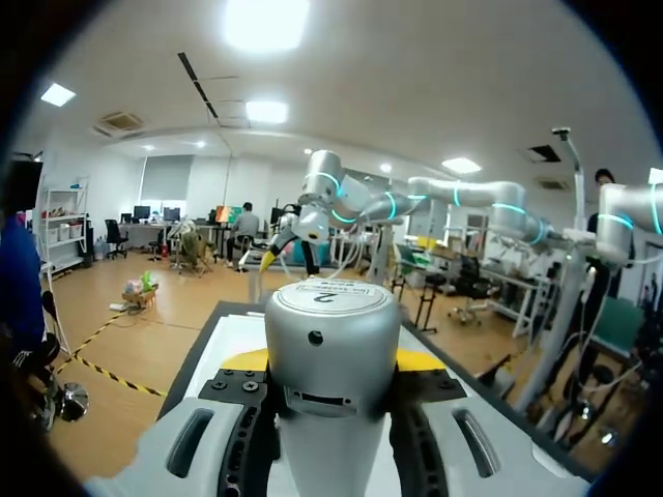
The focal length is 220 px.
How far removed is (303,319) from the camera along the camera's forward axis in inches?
2.61

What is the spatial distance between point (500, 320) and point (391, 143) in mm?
3557

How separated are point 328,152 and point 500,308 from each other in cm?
365.0

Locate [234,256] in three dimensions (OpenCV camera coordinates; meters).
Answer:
(-2.088, -0.003, 4.146)

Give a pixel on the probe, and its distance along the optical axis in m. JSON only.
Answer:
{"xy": [332, 342], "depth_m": 0.064}

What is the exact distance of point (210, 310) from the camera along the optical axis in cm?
213.7

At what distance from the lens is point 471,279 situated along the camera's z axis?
2.823 metres

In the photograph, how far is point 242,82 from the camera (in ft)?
5.751

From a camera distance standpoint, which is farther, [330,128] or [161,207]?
[161,207]

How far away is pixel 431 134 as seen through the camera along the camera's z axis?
2.754 m

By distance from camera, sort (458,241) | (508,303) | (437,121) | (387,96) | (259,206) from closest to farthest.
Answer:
(387,96) → (437,121) → (508,303) → (458,241) → (259,206)

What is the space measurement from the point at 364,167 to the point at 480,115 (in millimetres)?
3334

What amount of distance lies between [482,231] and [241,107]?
16.889ft

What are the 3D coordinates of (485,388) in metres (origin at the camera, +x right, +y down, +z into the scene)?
(0.356, 0.318, 0.364)

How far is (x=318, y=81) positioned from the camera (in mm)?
1845

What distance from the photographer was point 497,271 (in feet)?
8.917

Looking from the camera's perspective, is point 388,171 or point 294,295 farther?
point 388,171

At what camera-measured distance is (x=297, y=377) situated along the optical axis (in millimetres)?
67
